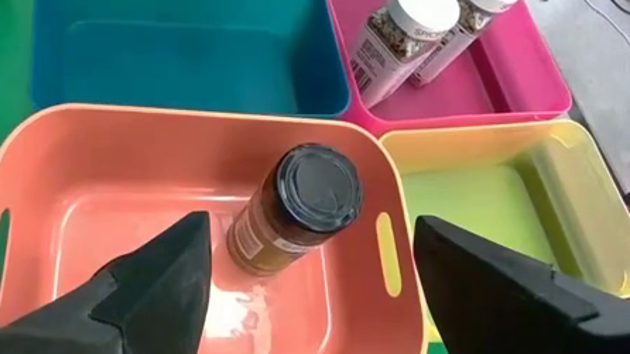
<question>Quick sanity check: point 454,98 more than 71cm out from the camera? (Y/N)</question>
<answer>N</answer>
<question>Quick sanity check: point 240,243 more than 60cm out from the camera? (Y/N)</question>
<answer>N</answer>
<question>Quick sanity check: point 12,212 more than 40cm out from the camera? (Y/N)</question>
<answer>N</answer>
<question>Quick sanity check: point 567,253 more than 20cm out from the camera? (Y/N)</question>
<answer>Y</answer>
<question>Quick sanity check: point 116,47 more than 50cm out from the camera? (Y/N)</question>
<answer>N</answer>
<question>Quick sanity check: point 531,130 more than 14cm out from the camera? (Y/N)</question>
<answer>Y</answer>
